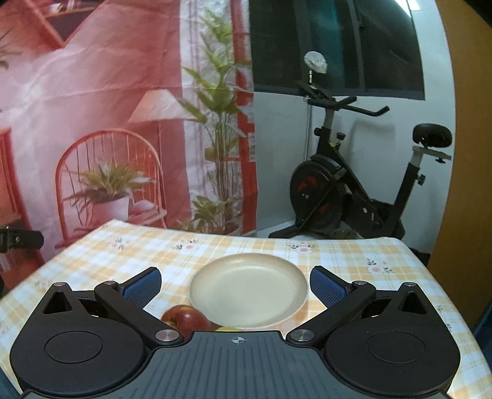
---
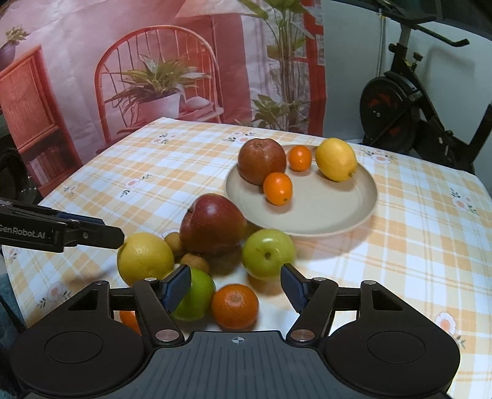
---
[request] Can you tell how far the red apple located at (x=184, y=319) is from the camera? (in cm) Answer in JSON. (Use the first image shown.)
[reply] {"estimate_cm": 25.1}
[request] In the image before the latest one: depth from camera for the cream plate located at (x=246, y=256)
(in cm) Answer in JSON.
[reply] {"estimate_cm": 45.1}
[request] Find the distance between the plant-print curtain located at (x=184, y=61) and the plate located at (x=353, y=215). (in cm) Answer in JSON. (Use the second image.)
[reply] {"estimate_cm": 68.0}
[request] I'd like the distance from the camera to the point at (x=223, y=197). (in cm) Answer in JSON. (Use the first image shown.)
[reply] {"estimate_cm": 106.0}
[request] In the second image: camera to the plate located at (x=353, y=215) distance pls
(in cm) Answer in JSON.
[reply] {"estimate_cm": 24.7}
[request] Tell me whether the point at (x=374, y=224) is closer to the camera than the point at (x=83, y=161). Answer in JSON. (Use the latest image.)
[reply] {"estimate": true}
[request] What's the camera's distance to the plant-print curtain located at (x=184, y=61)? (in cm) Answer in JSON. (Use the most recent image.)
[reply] {"estimate_cm": 60.2}
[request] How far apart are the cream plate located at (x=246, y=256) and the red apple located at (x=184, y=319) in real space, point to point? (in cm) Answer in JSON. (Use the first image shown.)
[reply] {"estimate_cm": 22.0}
